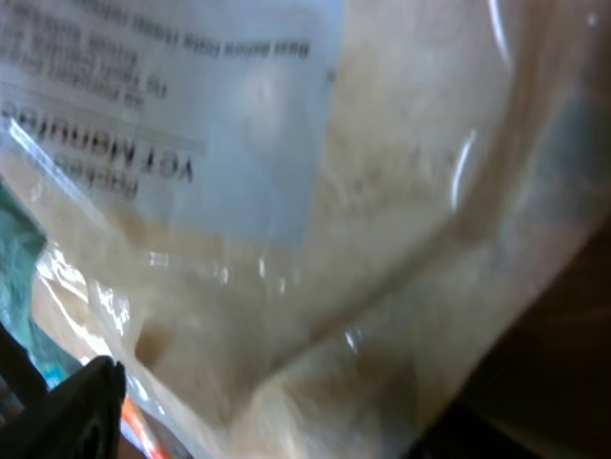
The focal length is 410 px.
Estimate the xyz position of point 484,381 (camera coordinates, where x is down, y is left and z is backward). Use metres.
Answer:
(0.029, -0.034, -0.083)

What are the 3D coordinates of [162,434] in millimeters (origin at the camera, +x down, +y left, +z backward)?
(97, 68, -190)

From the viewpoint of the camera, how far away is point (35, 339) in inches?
8.76

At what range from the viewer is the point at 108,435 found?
0.081 m

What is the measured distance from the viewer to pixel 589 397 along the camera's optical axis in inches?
2.87

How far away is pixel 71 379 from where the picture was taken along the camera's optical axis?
73mm

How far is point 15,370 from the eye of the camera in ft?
1.624

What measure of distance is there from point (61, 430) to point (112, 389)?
22mm

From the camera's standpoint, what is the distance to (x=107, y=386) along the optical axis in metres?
0.079

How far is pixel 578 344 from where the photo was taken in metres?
0.070

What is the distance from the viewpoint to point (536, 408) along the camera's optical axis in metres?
0.080

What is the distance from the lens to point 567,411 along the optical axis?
0.251 feet

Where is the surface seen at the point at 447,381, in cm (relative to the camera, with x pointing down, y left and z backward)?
(2.8, -2.6, -8.0)
